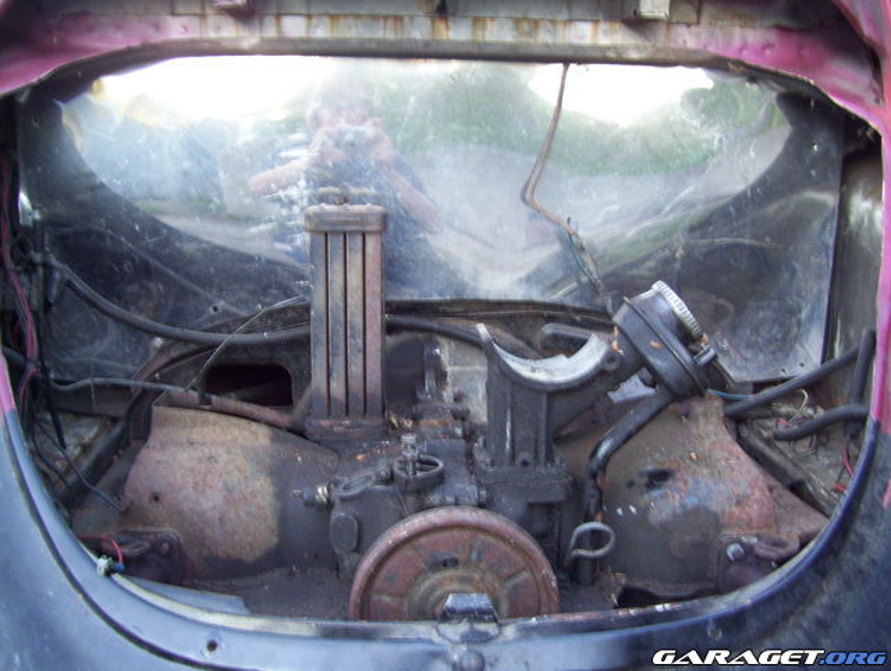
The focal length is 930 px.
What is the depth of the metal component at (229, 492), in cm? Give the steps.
Opposite edges: (126, 478), (331, 478)
Actual span ≈ 20.3 cm
Span in the image = 331 − 126 = 205 px
Depth = focal length × actual span / span in the image = 930 × 20.3 / 205 = 92.1 cm
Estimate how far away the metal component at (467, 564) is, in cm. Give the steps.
Opposite edges: (351, 581), (556, 577)
Actual span ≈ 17.2 cm
Span in the image = √((556 − 351)² + (581 − 577)²) = 205 px
Depth = focal length × actual span / span in the image = 930 × 17.2 / 205 = 78.0 cm
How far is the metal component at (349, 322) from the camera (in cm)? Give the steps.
Opposite edges: (345, 204), (345, 439)
Actual span ≈ 24.3 cm
Span in the image = 439 − 204 = 235 px
Depth = focal length × actual span / span in the image = 930 × 24.3 / 235 = 96.2 cm
